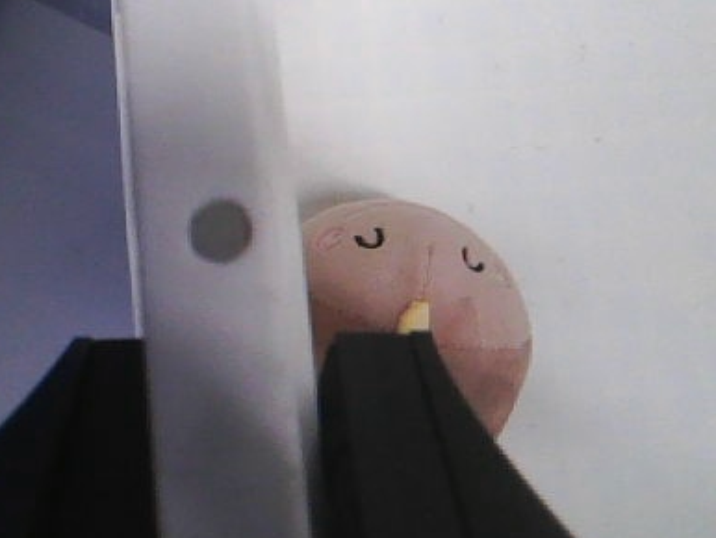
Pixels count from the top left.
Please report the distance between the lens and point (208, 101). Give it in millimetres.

91

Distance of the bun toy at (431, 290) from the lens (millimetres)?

279

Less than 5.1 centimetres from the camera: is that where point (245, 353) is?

nope

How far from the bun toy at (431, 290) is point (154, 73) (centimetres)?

19.4

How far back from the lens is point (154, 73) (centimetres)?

9.2

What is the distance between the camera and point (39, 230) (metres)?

1.010

